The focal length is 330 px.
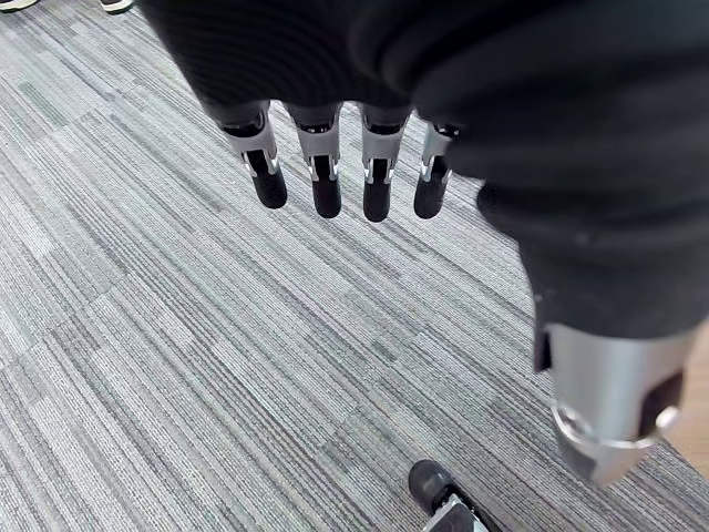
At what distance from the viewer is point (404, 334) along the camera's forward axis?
57.7 centimetres

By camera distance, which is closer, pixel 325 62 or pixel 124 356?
pixel 325 62

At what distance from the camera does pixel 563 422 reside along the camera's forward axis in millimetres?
90

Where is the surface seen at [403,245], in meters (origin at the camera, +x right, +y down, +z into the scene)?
(0.078, -0.061, 0.659)

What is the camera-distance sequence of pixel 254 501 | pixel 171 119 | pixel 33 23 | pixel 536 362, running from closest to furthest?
pixel 536 362 → pixel 254 501 → pixel 171 119 → pixel 33 23

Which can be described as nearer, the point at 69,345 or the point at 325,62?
the point at 325,62

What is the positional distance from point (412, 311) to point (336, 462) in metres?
0.265

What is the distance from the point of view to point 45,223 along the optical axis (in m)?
0.671

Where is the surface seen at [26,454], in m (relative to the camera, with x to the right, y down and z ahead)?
(-0.494, 0.261, 0.484)

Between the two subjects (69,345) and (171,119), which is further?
(171,119)

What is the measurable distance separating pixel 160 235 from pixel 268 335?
31.1 centimetres

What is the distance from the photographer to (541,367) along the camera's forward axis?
0.067m

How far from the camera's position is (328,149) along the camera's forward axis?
151 millimetres

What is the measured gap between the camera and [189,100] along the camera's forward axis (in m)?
0.844

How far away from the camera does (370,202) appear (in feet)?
0.625

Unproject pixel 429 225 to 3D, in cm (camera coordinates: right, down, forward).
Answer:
(13.2, -10.3, 68.0)

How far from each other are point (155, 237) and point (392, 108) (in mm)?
716

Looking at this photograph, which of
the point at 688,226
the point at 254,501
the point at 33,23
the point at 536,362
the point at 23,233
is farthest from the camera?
the point at 33,23

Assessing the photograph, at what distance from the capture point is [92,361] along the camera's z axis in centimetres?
54.7

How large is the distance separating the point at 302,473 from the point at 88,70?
1138 millimetres

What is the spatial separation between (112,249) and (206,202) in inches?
7.61

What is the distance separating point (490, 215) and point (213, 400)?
0.570 meters

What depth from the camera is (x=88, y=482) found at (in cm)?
47.1
